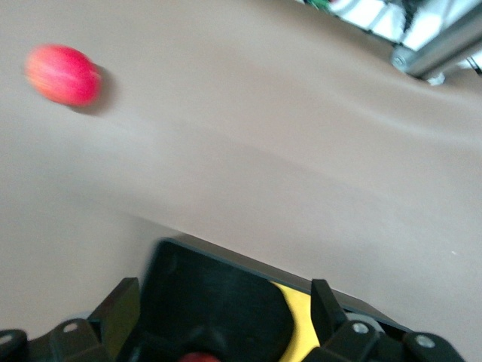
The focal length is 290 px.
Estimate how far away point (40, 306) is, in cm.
41.5
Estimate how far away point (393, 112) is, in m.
0.430
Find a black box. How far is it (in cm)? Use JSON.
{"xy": [214, 290], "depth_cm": 41.7}
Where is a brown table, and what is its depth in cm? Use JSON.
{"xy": [286, 151], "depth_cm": 42.6}
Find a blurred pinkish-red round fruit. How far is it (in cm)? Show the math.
Position in the image: (63, 73)
Opposite edges: (56, 101), (71, 47)
Size in pixels = sqrt((71 - 56)**2 + (101 - 47)**2) = 56 px
Actual size ~ 7.2 cm
Distance from the camera = focal length * actual size / size in pixels = 290 * 7.2 / 56 = 37.3 cm
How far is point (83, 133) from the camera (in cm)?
42.2
